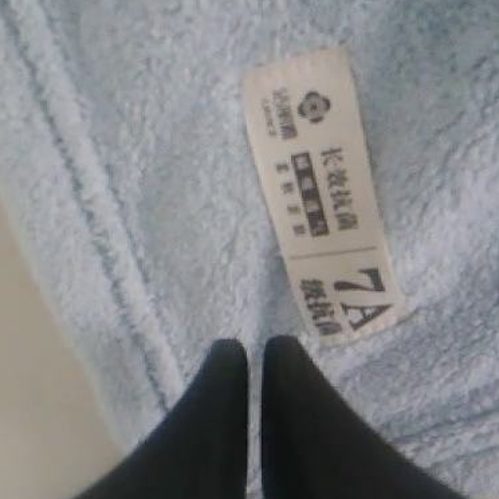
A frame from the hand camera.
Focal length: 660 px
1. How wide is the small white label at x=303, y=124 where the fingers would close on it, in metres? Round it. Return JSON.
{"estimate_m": 0.02}
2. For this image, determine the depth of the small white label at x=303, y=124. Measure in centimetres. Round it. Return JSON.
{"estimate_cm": 12}
